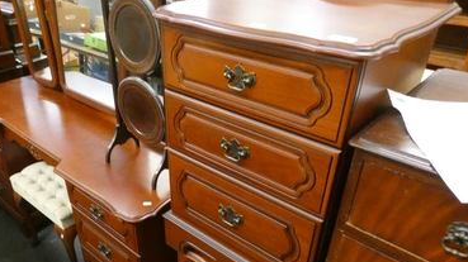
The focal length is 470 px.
**Which sits further from the lens, the stack of furniture at 274,149 or the dressing table top at 78,144?**
dressing table top

**How long is the drawer front at 263,85? (Unit: mm) Leave out the unit.**
442

**If I'm looking through this camera, how far away is the drawer front at 263,85? (Unit: mm) Leave out the unit.**
1076

